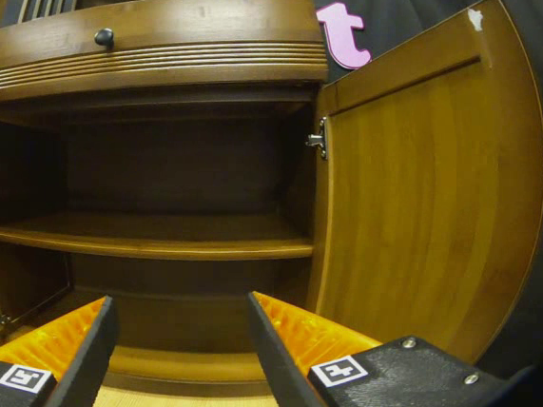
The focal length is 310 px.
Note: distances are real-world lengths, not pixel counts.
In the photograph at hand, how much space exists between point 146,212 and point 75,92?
19.03 inches

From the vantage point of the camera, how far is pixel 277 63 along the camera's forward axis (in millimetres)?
375

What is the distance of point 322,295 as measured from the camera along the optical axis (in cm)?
42.8

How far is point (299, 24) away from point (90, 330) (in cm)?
46.0

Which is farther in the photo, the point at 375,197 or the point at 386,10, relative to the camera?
the point at 386,10

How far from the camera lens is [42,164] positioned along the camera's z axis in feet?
1.971

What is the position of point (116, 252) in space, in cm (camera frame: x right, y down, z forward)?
(-22.4, 9.1, 41.0)

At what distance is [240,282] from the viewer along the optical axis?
87.2 cm

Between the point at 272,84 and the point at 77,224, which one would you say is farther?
the point at 77,224

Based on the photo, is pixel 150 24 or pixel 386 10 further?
pixel 386 10

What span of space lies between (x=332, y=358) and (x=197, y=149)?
29.93 inches

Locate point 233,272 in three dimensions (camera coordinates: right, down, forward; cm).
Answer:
(-9.9, 22.7, 86.5)

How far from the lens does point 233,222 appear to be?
67.1cm

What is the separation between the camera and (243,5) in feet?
1.170

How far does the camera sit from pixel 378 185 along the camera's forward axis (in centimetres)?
29.8

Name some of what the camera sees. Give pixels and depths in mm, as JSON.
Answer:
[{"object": "dark knob", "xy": [104, 36], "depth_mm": 307}, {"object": "cabinet", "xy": [148, 54], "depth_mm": 341}]

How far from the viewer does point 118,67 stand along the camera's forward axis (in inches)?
13.14

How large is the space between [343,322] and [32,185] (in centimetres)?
71.5
